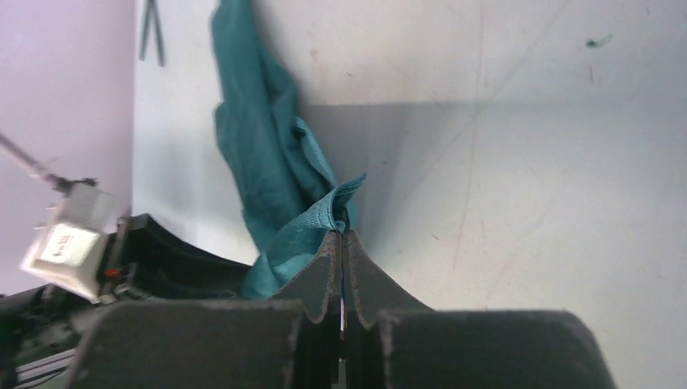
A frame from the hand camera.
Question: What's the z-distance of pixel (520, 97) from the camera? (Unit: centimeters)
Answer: Roughly 22.8 cm

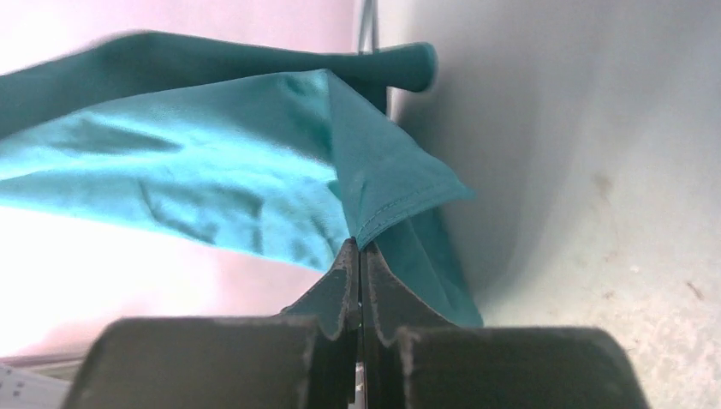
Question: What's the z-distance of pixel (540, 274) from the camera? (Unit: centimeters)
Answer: Roughly 21.1 cm

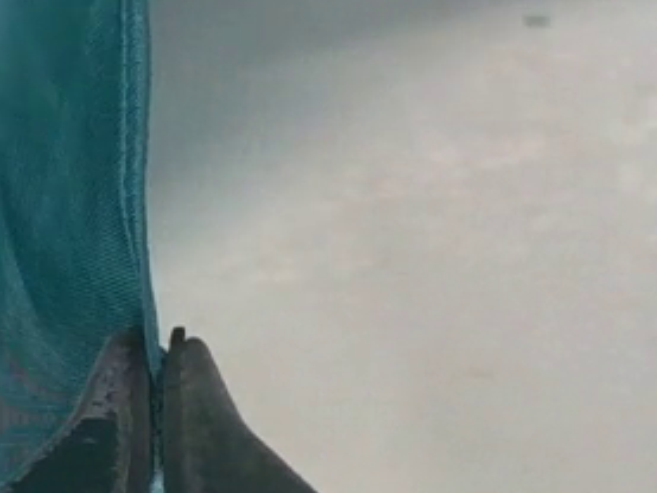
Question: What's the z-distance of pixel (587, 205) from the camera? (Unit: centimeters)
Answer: Roughly 17.8 cm

